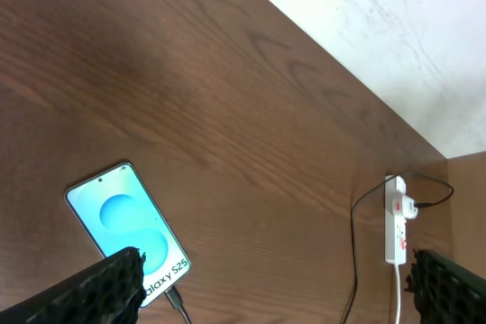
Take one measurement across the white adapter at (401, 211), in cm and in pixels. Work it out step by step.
Physical size ≈ 20.0 cm
Endpoints: (401, 177), (401, 263)
Size in pixels = 263 − 177 = 86 px
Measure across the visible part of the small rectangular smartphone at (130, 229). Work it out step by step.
Physical size ≈ 14.6 cm
Endpoints: (94, 176), (169, 288)
Size in pixels = √((169 − 94)² + (288 − 176)²) = 135 px
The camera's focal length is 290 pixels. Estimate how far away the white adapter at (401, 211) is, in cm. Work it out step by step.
Depth = focal length × physical size / size in pixels = 290 × 20.0 / 86 = 67.4 cm
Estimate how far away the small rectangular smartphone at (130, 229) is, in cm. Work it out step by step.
Depth = focal length × physical size / size in pixels = 290 × 14.6 / 135 = 31.4 cm
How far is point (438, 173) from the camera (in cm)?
97.7
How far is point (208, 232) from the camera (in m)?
0.380
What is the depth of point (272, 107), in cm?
50.0
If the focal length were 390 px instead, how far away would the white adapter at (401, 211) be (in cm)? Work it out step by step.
Depth = focal length × physical size / size in pixels = 390 × 20.0 / 86 = 90.7 cm
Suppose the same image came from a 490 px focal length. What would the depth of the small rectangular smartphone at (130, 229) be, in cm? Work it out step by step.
Depth = focal length × physical size / size in pixels = 490 × 14.6 / 135 = 53.0 cm
